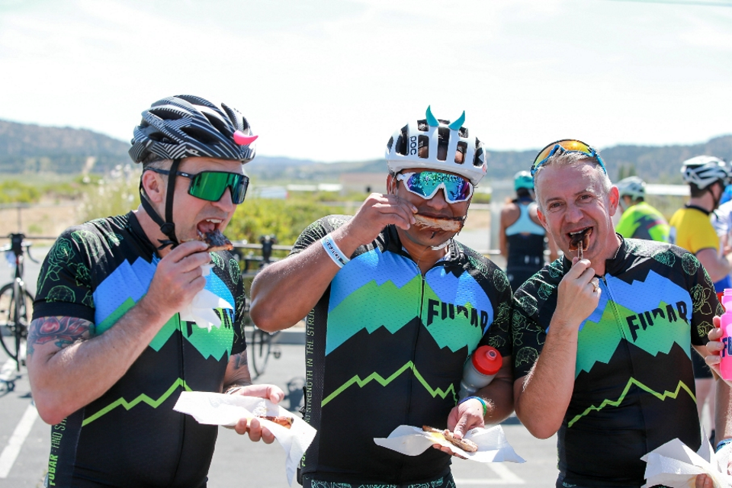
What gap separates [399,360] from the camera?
2.70m

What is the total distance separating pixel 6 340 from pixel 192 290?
9.61m

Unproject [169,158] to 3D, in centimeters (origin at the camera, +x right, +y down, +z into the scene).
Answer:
(-75, -33, 243)

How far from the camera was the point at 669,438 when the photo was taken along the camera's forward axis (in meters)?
2.79

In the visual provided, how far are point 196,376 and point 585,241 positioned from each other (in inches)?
69.6

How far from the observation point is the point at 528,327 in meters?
2.92

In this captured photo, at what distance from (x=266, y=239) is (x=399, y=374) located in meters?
7.41

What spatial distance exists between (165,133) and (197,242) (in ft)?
1.57

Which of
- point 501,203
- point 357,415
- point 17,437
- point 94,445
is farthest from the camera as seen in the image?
point 501,203

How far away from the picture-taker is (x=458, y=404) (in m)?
2.68

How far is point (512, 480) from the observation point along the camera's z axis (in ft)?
19.4

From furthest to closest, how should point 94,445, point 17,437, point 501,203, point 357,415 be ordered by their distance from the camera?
point 501,203
point 17,437
point 357,415
point 94,445

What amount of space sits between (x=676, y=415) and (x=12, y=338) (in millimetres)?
10323

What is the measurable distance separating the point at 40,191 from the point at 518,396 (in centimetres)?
7808

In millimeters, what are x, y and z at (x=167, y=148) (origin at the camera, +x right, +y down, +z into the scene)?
(-761, -366, 2434)

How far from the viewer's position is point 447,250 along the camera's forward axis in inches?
118

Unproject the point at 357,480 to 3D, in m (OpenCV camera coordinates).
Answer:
(-0.03, 0.99, 2.66)

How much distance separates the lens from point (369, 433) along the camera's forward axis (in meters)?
2.67

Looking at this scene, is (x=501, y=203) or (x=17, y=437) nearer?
(x=17, y=437)

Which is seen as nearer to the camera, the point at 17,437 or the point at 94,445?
the point at 94,445

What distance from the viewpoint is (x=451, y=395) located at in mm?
2789

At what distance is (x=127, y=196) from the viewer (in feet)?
46.5

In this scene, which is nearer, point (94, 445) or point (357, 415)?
point (94, 445)
